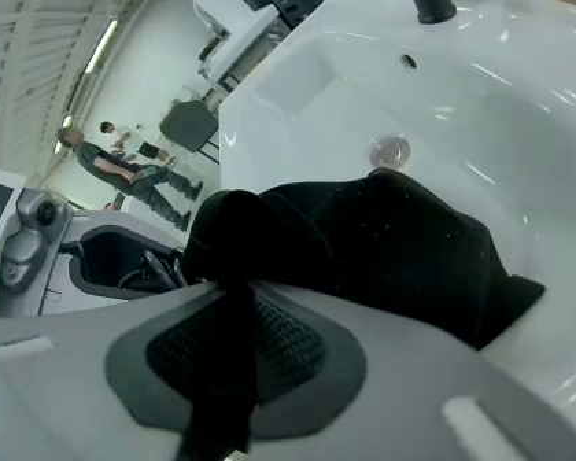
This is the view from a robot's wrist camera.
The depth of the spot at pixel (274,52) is 38.4 centimeters.
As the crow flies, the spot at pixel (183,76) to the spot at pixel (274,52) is 422.6 centimeters.
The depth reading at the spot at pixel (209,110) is 141.8 centimeters.
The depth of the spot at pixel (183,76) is 302.5 centimeters.
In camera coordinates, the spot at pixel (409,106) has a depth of 24.2 centimeters.
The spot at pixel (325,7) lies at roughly 30.4 centimeters from the camera.
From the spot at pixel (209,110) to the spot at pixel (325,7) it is 142.6 centimeters.
